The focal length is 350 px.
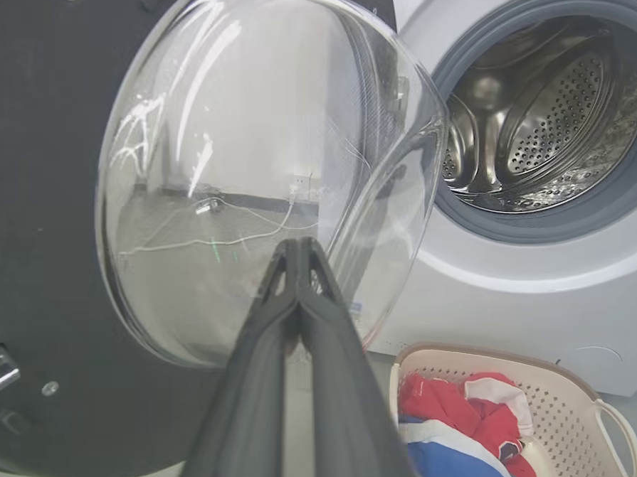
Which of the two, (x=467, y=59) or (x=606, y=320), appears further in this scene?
(x=606, y=320)

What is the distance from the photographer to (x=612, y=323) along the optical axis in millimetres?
564

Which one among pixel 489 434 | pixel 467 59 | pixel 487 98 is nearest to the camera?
pixel 467 59

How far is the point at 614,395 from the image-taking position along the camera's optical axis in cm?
66.7

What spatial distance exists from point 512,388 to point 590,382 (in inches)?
8.47

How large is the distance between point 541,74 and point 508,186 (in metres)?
0.266

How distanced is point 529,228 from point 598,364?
310 mm

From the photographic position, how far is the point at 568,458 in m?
0.529

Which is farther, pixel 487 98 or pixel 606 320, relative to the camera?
pixel 487 98

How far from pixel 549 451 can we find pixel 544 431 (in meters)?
0.030

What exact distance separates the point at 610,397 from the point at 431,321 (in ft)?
1.285

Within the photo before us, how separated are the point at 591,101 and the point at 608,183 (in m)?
0.364

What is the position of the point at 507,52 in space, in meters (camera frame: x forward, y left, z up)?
(0.703, -0.393, 0.387)

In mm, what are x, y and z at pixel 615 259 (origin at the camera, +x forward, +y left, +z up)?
(522, -449, -32)

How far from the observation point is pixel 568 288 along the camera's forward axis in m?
0.546

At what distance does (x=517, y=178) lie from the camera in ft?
2.836

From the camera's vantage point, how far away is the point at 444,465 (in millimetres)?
450

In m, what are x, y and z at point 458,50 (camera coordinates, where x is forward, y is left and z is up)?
(0.428, -0.176, 0.238)

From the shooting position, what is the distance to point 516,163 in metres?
0.845

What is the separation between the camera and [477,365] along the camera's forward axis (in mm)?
582

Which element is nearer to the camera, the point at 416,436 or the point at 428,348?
the point at 416,436

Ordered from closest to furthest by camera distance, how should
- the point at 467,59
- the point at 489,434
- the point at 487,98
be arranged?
the point at 467,59
the point at 489,434
the point at 487,98

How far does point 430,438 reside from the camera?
1.573 feet
